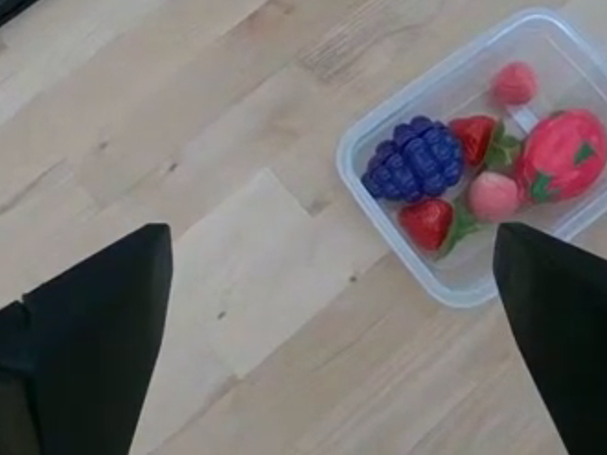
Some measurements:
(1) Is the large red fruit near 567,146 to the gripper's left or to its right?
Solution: Right.
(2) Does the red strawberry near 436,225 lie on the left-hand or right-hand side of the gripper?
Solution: Right.
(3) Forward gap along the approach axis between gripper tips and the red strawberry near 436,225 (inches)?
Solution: 8.8 in.
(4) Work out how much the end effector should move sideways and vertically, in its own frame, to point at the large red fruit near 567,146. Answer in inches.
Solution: 6.0 in to the right and 2.4 in down.
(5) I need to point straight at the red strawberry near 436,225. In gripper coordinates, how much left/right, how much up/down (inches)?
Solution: 3.2 in to the right and 4.2 in down.
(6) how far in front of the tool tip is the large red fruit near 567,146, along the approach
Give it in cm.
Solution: 22.9 cm.
